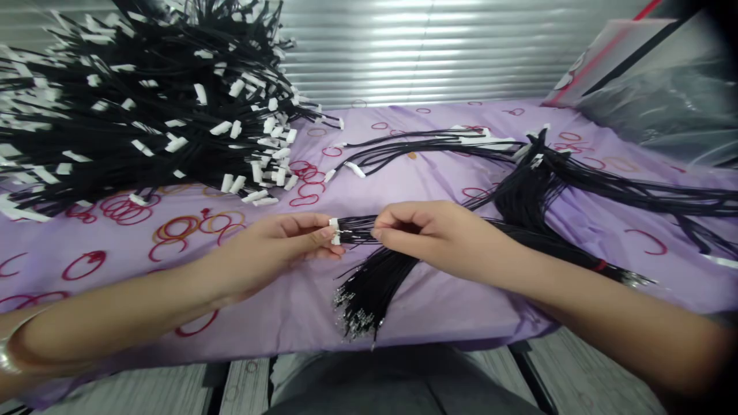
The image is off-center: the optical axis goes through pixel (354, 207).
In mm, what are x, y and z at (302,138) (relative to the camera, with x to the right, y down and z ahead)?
(-110, -192, 382)

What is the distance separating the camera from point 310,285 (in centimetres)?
17.7

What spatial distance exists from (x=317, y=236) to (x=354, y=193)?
0.13m

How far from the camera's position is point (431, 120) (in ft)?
1.36

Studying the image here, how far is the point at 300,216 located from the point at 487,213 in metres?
0.24

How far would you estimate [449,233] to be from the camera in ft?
0.39

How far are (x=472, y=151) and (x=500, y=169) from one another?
6.7cm

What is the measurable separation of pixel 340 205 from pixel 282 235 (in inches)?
4.39

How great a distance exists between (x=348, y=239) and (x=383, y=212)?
5.0 cm

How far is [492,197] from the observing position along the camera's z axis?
24.5 cm

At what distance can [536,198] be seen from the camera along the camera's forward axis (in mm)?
243

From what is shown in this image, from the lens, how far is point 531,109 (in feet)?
1.46

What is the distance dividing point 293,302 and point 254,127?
302mm

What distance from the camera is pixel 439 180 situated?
0.28m

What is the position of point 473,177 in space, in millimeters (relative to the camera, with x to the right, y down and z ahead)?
(185, -62, 282)

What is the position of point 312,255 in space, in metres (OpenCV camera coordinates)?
(-0.043, 0.065, 0.185)

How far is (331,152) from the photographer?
340 millimetres

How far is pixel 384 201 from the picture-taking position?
0.25 metres
